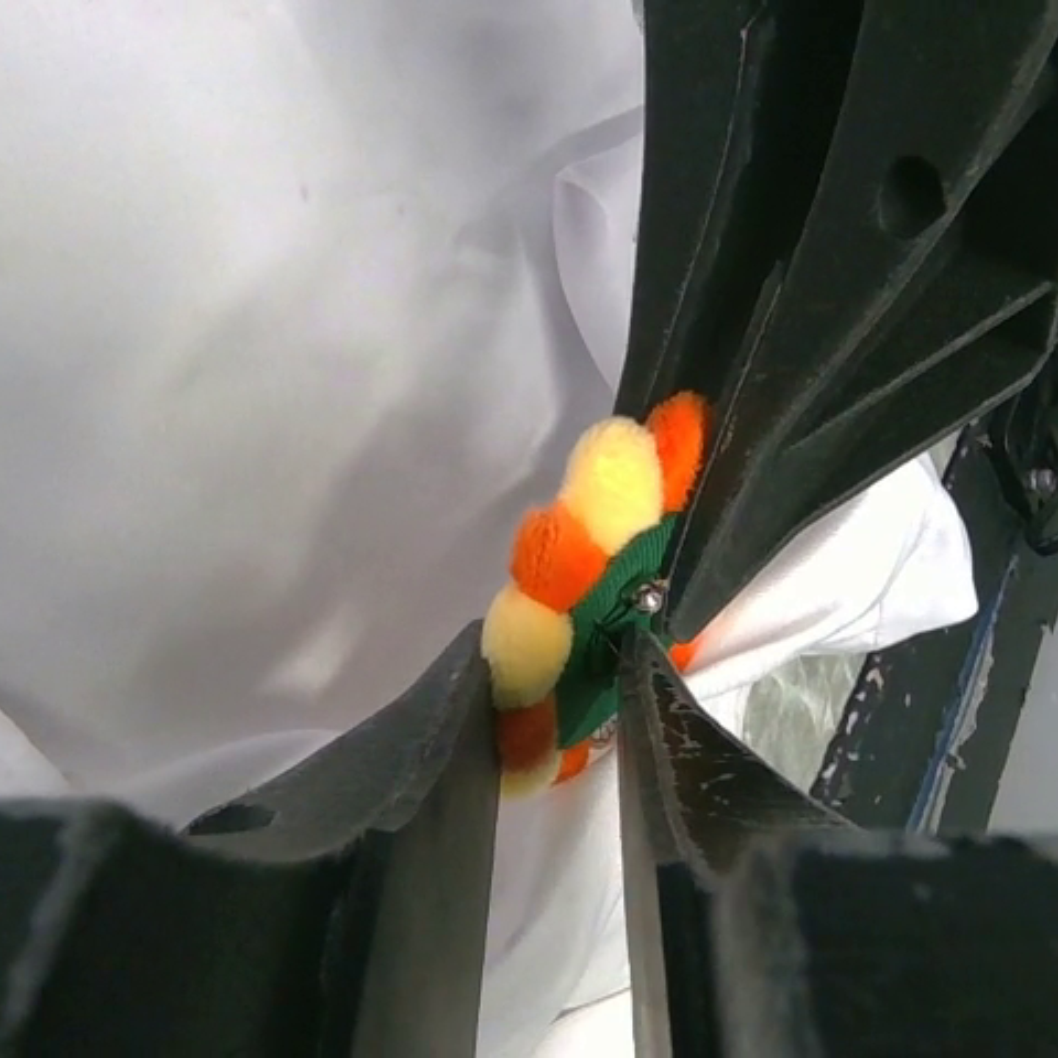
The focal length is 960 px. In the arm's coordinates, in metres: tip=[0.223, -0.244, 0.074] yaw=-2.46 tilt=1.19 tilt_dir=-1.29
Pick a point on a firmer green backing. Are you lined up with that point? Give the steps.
Firmer green backing: at (616, 629)
Spot straight below the gripper: (358, 648)
Offset right in the image ≈ -0.003 m
Offset up in the image ≈ 0.003 m
Image right, in the arm's axes = (cos(yaw), sin(yaw)) = (cos(-2.46), sin(-2.46)) = (-0.777, -0.630)
Image up, in the arm's axes = (-sin(yaw), cos(yaw)) = (0.630, -0.777)
Move = offset right × image right + offset up × image up = -0.003 × (-0.777, -0.630) + 0.003 × (0.630, -0.777) = (0.004, 0.000) m
Goal = tip + move = (0.223, -0.244) + (0.004, 0.000) = (0.227, -0.244) m
Distance to move = √(0.004² + 0.000²) = 0.004 m
Lined up (within 0.02 m)? 0.004 < 0.02, so yes
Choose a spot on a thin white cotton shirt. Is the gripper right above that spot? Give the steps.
Thin white cotton shirt: at (113, 331)
Spot straight below the gripper: (358, 648)
Offset right in the image ≈ -0.052 m
Offset up in the image ≈ 0.053 m
Image right, in the arm's axes = (cos(yaw), sin(yaw)) = (cos(-2.46), sin(-2.46)) = (-0.777, -0.630)
Image up, in the arm's axes = (-sin(yaw), cos(yaw)) = (0.630, -0.777)
Move = offset right × image right + offset up × image up = -0.052 × (-0.777, -0.630) + 0.053 × (0.630, -0.777) = (0.074, -0.008) m
Goal = tip + move = (0.223, -0.244) + (0.074, -0.008) = (0.297, -0.252) m
Distance to move = √(0.074² + (-0.008)²) = 0.074 m
Lined up (within 0.02 m)? 0.074 ≥ 0.02, so no
